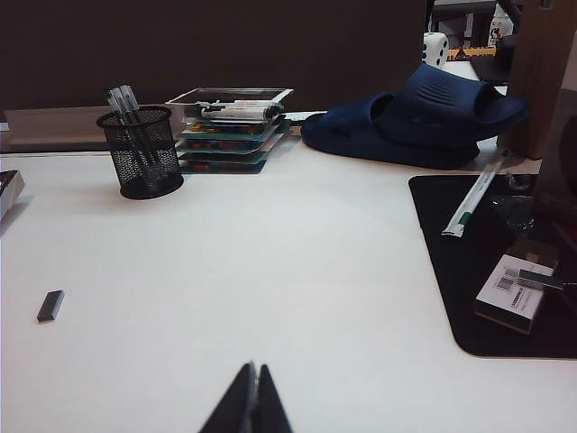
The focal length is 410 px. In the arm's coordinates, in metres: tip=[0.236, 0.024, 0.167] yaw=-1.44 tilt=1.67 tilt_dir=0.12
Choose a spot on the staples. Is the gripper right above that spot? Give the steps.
Staples: at (50, 306)
Going straight down, the gripper lands: below the picture
Offset right in the picture ≈ -0.213 m
Offset up in the picture ≈ 0.210 m
Picture right, in the arm's axes = (cos(yaw), sin(yaw)) = (cos(-1.44), sin(-1.44)) = (0.130, -0.991)
Picture up, in the arm's axes = (-sin(yaw), cos(yaw)) = (0.991, 0.130)
Move = offset right × picture right + offset up × picture up = -0.213 × (0.130, -0.991) + 0.210 × (0.991, 0.130) = (0.180, 0.238) m
New position = tip + move = (0.236, 0.024) + (0.180, 0.238) = (0.416, 0.262) m
Length of the move = √(0.180² + 0.238²) = 0.298 m
Lined up (within 0.02 m)? 0.298 ≥ 0.02, so no
